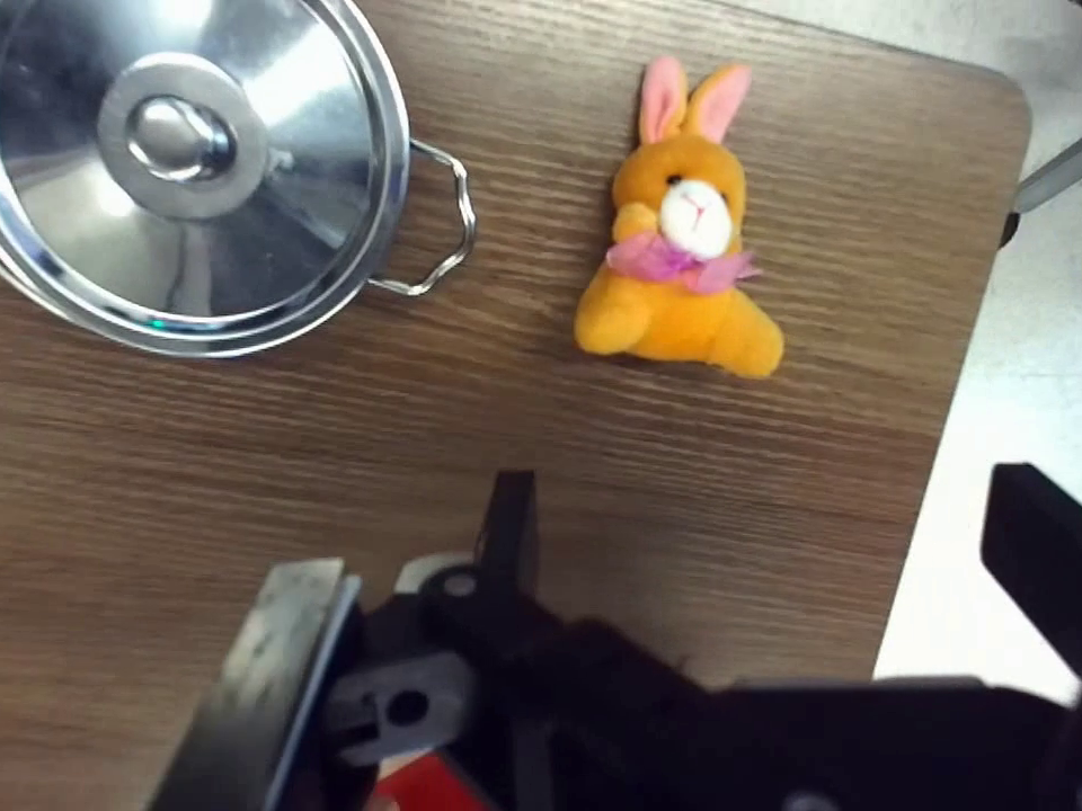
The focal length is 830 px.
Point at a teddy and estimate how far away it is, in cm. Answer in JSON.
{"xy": [682, 297], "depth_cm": 22.2}
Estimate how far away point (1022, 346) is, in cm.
101.3
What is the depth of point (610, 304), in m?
0.221
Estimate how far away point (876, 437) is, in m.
0.263
